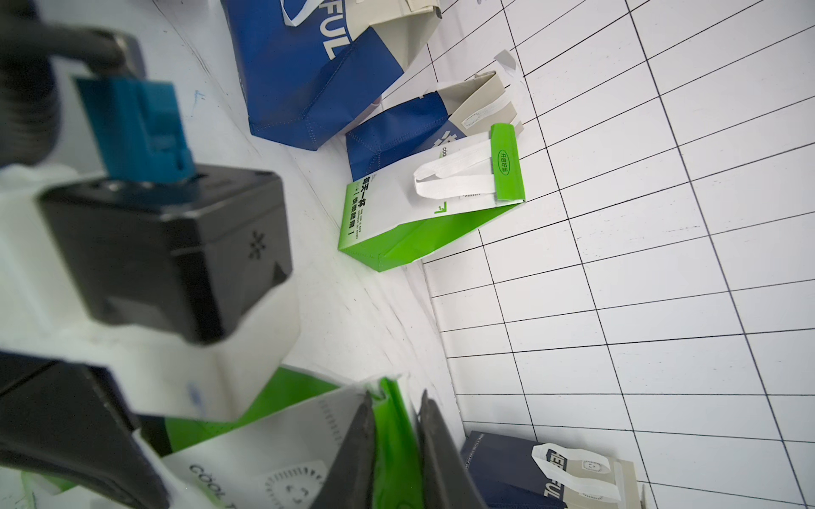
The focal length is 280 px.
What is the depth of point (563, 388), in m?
0.540
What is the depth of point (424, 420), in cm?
8.1
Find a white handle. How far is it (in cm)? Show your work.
Location: (448, 186)
Endpoints: (413, 175), (490, 166)
Span in pixels = √((490 - 413)² + (175 - 166)²) = 78 px
True span ≈ 9.7 cm
Depth = focal length × true span / span in pixels = 280 × 9.7 / 78 = 34.8 cm
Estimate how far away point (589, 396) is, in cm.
51.8
